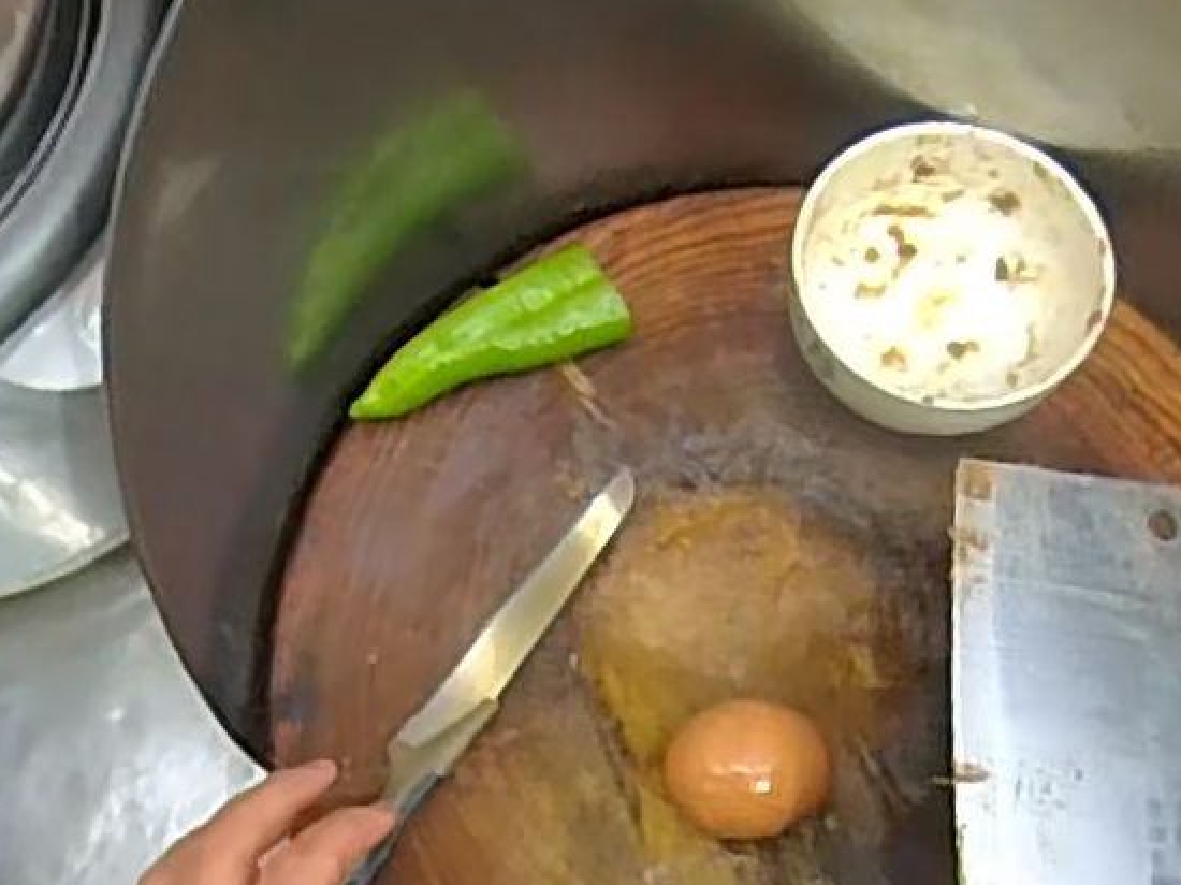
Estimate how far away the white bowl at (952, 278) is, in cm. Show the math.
Opposite edges: (790, 278), (1116, 278)
True size: about 11.6 cm
Size in the image = 1116 - 790 = 326 px
Focal length: about 1430 px
Distance = focal length * true size / size in the image = 1430 * 11.6 / 326 = 50.9 cm
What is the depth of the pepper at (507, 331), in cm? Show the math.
Opposite edges: (349, 409), (629, 311)
True size: about 10.8 cm
Size in the image = sqrt((629 - 349)^2 + (409 - 311)^2) = 297 px
Distance = focal length * true size / size in the image = 1430 * 10.8 / 297 = 52.0 cm
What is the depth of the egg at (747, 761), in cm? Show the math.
Opposite edges: (663, 769), (831, 770)
True size: about 5.5 cm
Size in the image = sqrt((831 - 663)^2 + (770 - 769)^2) = 168 px
Distance = focal length * true size / size in the image = 1430 * 5.5 / 168 = 46.8 cm
